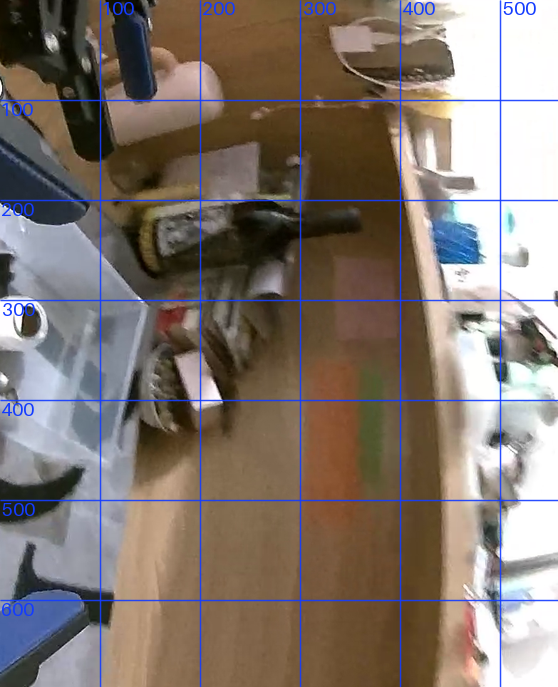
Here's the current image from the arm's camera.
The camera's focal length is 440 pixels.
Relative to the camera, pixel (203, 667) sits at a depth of 39 cm.
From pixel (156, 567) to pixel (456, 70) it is 70 cm.
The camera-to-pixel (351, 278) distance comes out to 63 cm.
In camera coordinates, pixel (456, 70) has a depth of 43 cm.
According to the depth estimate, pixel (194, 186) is 54 cm from the camera.
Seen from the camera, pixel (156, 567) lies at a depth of 47 cm.
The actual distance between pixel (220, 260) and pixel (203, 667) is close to 46 cm.
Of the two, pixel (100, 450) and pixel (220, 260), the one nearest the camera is pixel (100, 450).
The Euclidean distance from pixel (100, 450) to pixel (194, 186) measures 36 cm.
